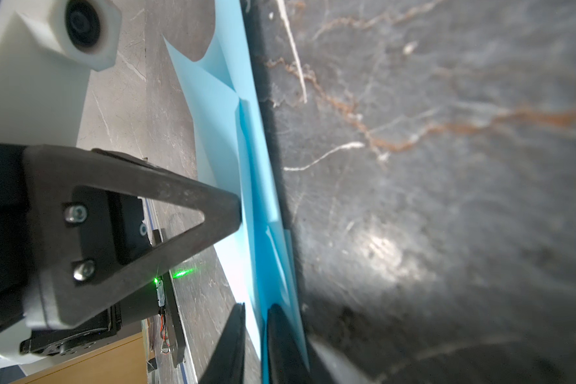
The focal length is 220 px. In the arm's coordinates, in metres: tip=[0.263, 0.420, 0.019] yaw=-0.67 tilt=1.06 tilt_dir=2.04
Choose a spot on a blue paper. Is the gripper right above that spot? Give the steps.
Blue paper: pixel (254, 253)
Where the gripper would land: (254, 314)
Error right in the picture ≈ -0.003 m
Error up in the picture ≈ 0.023 m
Picture right, in the arm's axes = (cos(yaw), sin(yaw)) = (cos(-0.67), sin(-0.67)) = (0.784, -0.621)
Picture up, in the arm's axes = (-sin(yaw), cos(yaw)) = (0.621, 0.784)
Move = error right × picture right + error up × picture up = -0.003 × (0.784, -0.621) + 0.023 × (0.621, 0.784) = (0.012, 0.020) m
New position = tip + move = (0.263, 0.420) + (0.012, 0.020) = (0.275, 0.440) m
Length of the move = √(0.012² + 0.020²) = 0.023 m
Lined up (within 0.02 m)? 0.023 ≥ 0.02, so no
